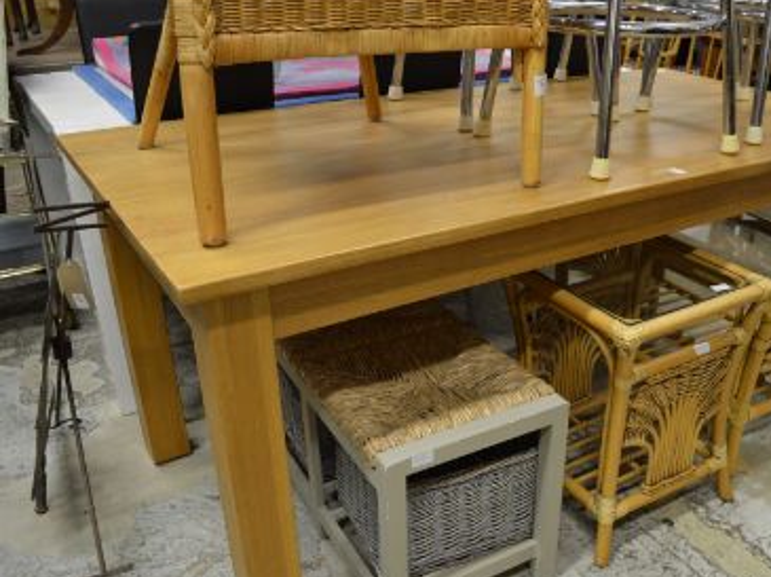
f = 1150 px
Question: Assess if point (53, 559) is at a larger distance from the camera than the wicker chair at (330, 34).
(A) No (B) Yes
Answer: B

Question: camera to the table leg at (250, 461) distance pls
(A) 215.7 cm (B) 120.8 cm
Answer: A

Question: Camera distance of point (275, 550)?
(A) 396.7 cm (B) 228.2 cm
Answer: B

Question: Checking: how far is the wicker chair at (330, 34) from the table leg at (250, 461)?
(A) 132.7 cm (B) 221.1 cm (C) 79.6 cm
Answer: C

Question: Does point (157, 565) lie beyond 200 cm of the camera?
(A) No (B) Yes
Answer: B

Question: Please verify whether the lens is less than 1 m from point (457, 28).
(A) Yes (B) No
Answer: B

